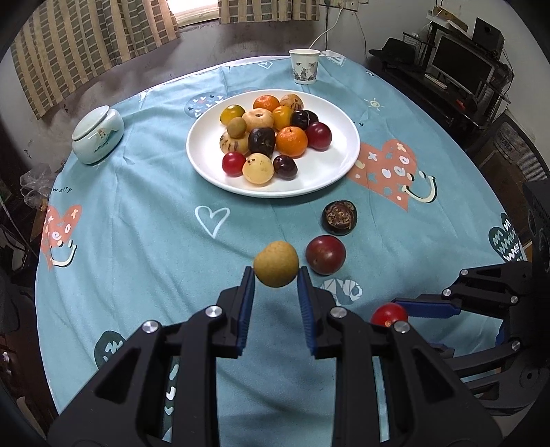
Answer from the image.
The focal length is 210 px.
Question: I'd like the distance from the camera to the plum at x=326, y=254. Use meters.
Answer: about 0.192 m

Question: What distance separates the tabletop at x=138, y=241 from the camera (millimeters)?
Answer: about 231 mm

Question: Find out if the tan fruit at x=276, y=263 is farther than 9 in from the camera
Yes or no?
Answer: no

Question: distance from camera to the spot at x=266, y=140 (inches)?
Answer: about 10.4 in

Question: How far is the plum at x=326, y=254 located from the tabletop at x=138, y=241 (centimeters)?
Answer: about 22.8 cm

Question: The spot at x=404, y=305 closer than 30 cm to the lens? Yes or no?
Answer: yes

